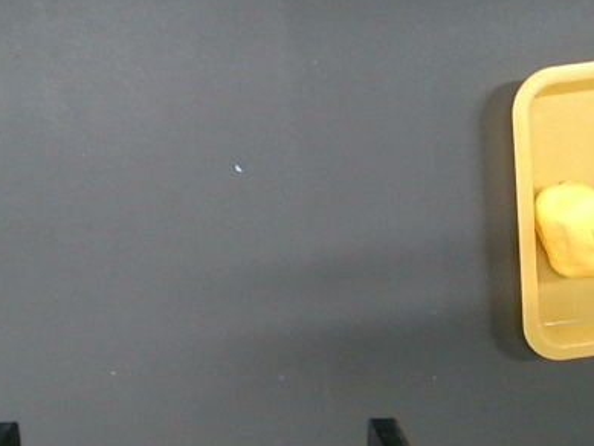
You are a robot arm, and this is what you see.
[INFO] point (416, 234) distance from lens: 55.6 centimeters.
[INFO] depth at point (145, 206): 52.0 centimeters.
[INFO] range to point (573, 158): 56.0 centimeters.
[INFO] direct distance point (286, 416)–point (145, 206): 23.9 centimeters.
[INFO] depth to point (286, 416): 56.3 centimeters.
